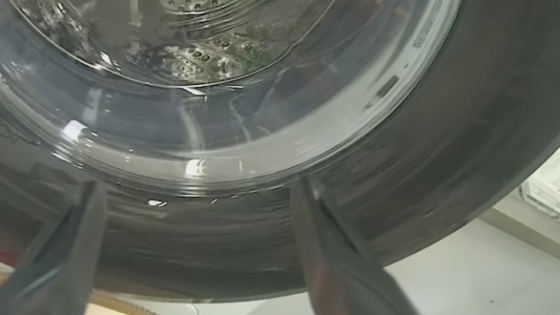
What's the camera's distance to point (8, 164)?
33.9cm.
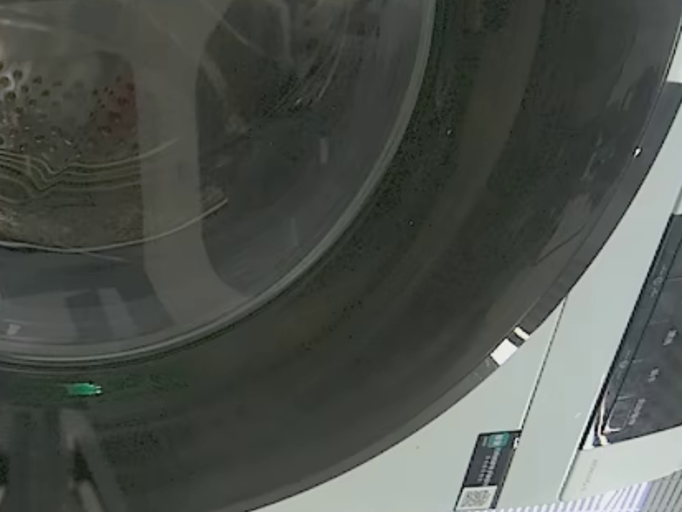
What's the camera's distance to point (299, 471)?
42.2cm.
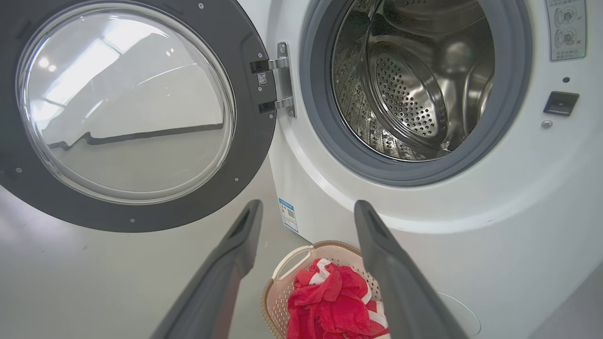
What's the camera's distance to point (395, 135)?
69.9cm.
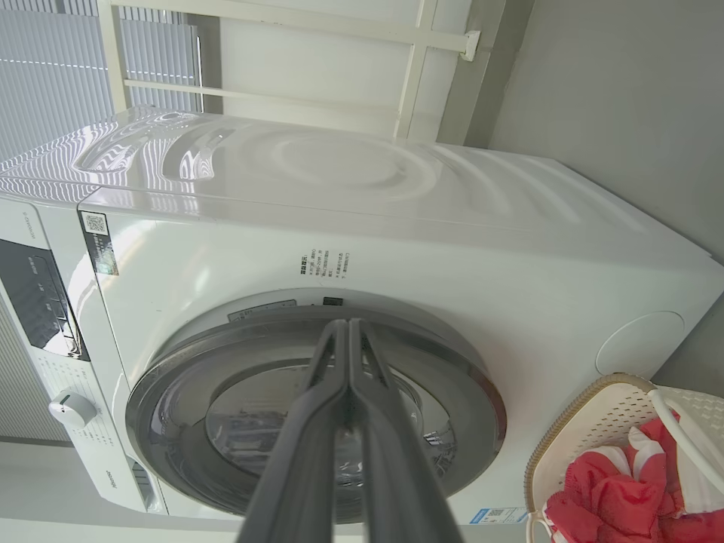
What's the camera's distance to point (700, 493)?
38.7cm.
